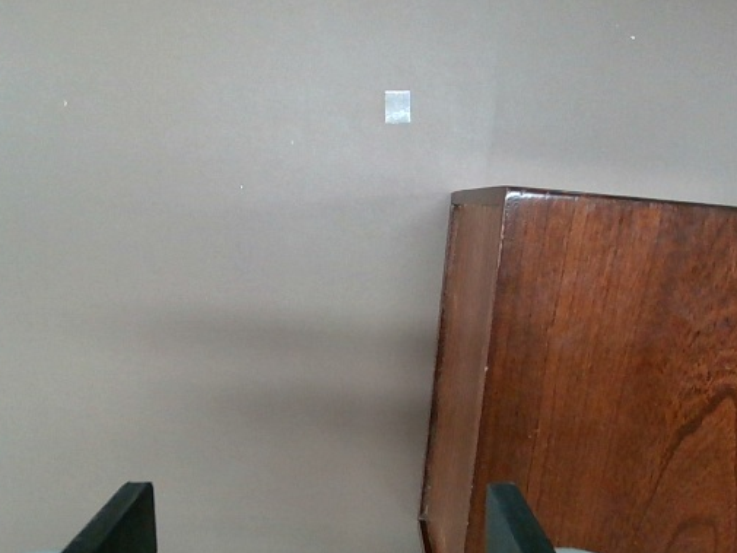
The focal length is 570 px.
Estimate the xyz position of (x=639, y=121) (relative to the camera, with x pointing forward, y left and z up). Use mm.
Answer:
(545, -260, 148)

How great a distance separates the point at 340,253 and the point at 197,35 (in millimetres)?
243

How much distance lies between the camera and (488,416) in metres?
0.357

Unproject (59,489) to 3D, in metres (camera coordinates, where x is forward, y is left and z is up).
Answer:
(0.576, 0.323, -0.223)

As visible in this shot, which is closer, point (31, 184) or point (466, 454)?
point (466, 454)

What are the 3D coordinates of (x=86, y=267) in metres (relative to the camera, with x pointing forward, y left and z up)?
(0.549, 0.278, 0.009)

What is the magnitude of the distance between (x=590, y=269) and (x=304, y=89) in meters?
0.320

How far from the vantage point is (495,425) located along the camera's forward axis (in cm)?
35.8

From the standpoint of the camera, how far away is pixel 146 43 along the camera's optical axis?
20.65 inches

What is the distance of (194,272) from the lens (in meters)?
0.552

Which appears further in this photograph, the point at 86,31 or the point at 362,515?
the point at 362,515

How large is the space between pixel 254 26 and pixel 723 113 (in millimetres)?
452

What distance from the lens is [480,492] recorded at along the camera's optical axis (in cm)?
36.4

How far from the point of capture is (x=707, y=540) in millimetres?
375

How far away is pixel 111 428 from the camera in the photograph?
57.0 cm

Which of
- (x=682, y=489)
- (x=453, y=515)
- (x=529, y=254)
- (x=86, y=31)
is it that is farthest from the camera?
(x=86, y=31)

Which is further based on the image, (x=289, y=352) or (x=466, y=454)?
(x=289, y=352)

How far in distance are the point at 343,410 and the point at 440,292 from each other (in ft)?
0.506

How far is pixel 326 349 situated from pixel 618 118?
0.359m

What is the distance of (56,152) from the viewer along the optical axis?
53.5cm

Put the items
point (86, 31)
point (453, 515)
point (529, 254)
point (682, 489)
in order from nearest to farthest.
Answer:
point (529, 254) → point (682, 489) → point (453, 515) → point (86, 31)

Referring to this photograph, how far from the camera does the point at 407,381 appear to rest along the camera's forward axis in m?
0.570

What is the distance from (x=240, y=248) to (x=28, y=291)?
0.709ft
